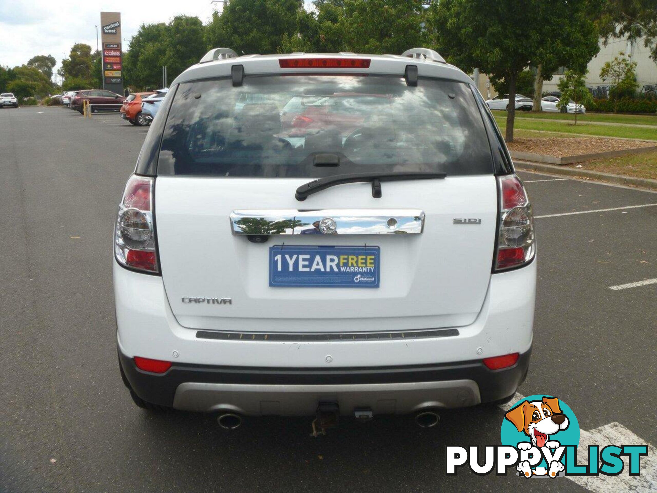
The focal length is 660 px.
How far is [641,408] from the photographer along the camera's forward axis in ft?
11.9

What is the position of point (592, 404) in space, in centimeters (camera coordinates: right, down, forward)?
(147, 88, 366)

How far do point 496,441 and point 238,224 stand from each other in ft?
5.66

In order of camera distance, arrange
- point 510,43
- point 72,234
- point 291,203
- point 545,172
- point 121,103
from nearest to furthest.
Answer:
1. point 291,203
2. point 72,234
3. point 545,172
4. point 510,43
5. point 121,103

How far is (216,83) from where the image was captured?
291 centimetres

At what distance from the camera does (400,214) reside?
2604mm

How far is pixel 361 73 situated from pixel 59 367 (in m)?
2.70

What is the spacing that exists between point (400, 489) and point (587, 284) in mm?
3666

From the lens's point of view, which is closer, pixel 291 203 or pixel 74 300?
pixel 291 203

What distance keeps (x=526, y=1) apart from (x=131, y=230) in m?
14.9

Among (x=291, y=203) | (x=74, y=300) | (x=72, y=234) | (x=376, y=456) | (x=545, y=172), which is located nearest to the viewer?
(x=291, y=203)

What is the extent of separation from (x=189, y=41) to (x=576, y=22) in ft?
155

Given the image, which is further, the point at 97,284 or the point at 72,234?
the point at 72,234

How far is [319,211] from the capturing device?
2592 millimetres

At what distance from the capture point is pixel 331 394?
103 inches

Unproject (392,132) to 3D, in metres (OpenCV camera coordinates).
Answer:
(0.27, -0.48, 2.80)

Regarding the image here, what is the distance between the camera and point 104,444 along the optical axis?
3242mm

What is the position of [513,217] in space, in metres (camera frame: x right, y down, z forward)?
(0.78, -0.12, 2.77)

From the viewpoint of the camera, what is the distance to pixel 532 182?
468 inches

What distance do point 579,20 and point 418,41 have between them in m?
10.1

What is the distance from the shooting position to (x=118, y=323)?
9.38ft

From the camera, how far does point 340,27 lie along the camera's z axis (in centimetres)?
2958
